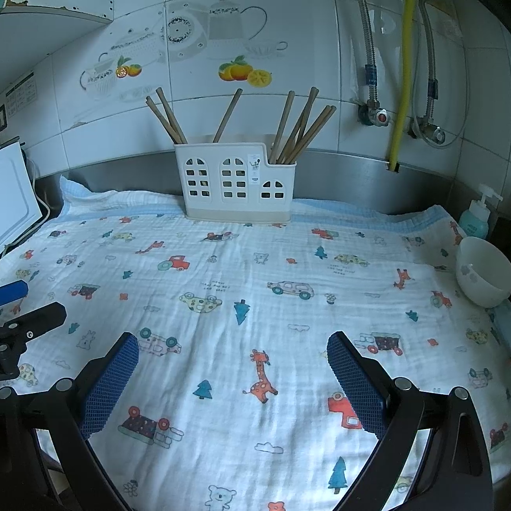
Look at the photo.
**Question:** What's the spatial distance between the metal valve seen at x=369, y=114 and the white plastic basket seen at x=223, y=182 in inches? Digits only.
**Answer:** 11.7

